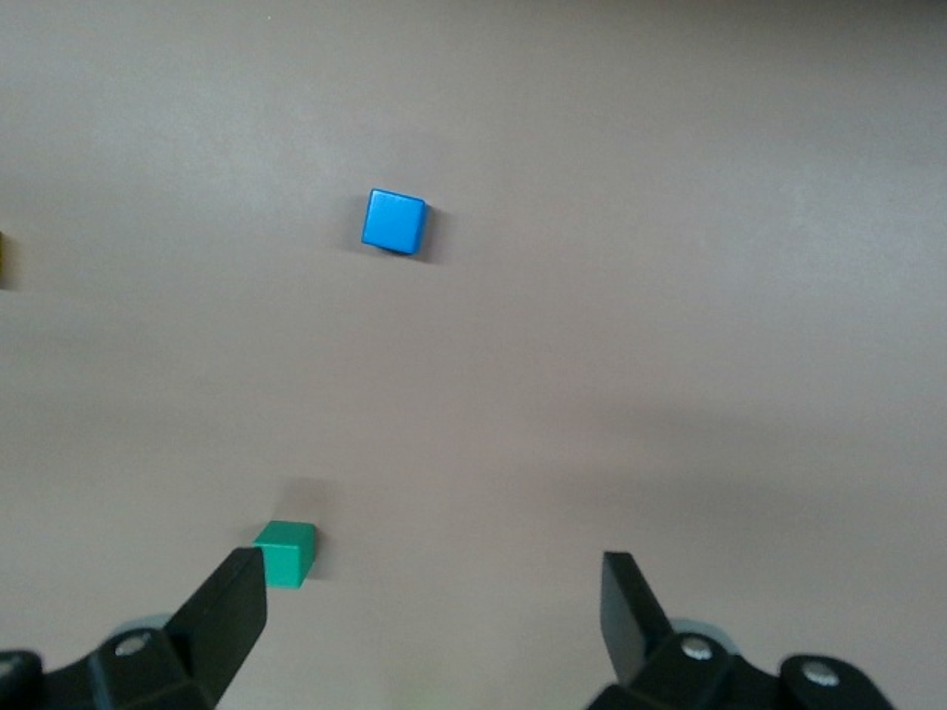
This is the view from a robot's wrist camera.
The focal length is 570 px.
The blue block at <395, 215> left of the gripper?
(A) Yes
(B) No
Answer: (A)
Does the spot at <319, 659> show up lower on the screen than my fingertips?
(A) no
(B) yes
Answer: (B)
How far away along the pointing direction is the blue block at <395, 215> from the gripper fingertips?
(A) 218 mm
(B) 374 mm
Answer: (B)
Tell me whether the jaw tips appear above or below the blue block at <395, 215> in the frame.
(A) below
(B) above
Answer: (A)
